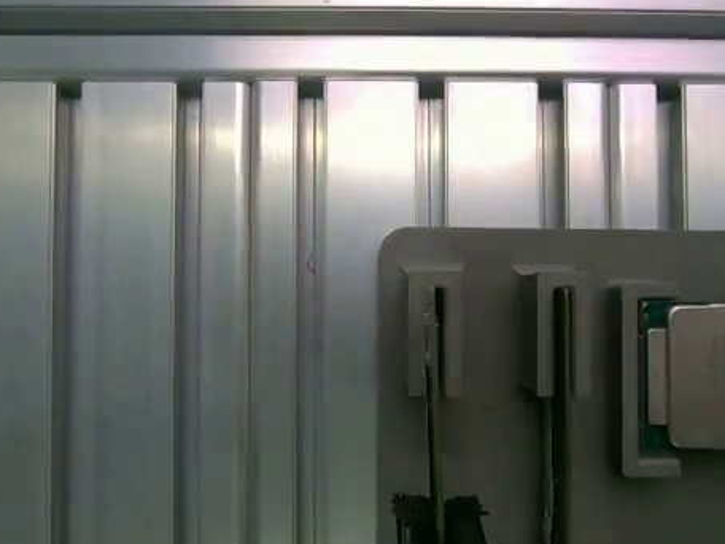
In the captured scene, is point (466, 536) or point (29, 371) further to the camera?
point (29, 371)

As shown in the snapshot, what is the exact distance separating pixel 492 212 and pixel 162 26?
0.13m

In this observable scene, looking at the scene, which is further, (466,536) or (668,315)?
(668,315)

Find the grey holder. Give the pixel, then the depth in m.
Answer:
[496, 450], 0.193 m

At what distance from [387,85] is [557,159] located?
0.06m

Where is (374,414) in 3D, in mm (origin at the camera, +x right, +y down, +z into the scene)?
(4, 46, 200)

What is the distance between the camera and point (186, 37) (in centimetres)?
21.2

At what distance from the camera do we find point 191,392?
0.21m

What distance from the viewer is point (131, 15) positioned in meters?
0.21

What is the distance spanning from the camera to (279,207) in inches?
8.18

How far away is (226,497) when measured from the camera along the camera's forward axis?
0.667 feet

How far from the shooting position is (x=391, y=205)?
20.5 cm

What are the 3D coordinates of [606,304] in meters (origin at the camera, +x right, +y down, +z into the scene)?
(0.078, 0.010, 0.194)

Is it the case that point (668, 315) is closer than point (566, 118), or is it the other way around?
point (668, 315)

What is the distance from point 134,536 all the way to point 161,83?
14.8cm

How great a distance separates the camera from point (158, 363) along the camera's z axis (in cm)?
20.6

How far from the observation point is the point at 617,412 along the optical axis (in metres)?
0.19

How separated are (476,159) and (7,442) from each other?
0.18 m
